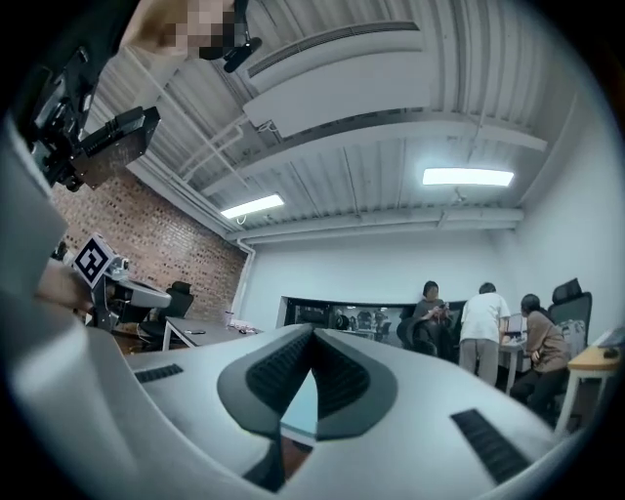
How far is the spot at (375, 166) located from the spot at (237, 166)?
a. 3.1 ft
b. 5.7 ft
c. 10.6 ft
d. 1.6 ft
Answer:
b. 5.7 ft
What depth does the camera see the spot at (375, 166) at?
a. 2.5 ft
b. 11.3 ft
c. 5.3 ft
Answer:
c. 5.3 ft
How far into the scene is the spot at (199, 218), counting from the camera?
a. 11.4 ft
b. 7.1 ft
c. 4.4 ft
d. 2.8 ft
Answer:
b. 7.1 ft
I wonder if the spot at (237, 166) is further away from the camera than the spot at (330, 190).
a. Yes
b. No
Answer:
b. No
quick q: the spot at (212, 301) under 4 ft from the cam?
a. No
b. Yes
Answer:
a. No
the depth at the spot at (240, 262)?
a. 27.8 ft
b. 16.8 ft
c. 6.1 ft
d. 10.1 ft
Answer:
d. 10.1 ft
